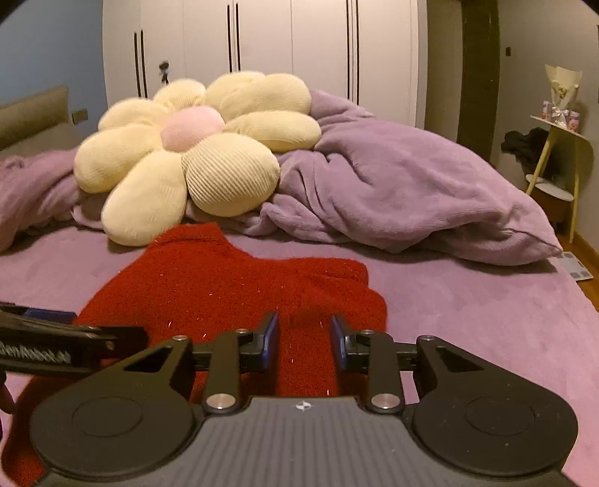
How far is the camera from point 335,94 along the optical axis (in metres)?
1.687

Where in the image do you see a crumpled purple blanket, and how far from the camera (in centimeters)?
(404,187), 32.6 centimeters

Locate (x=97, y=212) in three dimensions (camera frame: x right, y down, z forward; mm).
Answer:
(-431, -86, 455)

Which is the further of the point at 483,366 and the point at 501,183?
the point at 501,183

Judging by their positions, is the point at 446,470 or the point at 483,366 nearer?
the point at 446,470

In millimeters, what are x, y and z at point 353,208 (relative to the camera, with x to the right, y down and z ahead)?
(61, -57, 341)

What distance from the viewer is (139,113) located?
1.606 feet

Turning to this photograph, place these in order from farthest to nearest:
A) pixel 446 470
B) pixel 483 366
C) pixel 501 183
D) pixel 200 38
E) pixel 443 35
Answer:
pixel 443 35 → pixel 200 38 → pixel 501 183 → pixel 483 366 → pixel 446 470

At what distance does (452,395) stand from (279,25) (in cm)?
210.1

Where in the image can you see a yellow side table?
[554,188]

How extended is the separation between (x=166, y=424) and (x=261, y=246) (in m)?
0.347

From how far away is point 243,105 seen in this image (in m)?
0.535

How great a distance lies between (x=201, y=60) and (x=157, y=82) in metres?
0.421

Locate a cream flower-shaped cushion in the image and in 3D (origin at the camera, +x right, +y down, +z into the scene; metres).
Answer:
(195, 157), at (-0.184, -0.161, 0.423)

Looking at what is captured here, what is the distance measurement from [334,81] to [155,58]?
1.416 m

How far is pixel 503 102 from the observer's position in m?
1.963

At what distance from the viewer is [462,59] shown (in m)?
2.546

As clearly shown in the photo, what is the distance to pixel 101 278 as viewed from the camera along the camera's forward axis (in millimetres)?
339

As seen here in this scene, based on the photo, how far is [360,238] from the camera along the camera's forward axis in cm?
34.5

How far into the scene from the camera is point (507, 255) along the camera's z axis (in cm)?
28.4
